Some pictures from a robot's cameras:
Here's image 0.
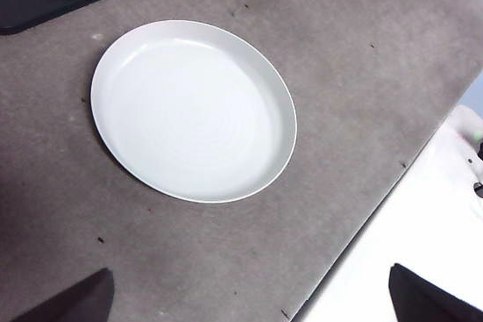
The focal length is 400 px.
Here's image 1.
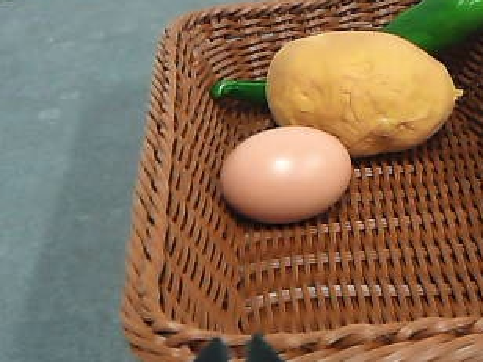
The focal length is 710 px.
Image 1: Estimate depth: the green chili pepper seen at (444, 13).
About 0.381 metres from the camera.
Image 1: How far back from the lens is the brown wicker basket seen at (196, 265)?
I'd say 0.271 metres.
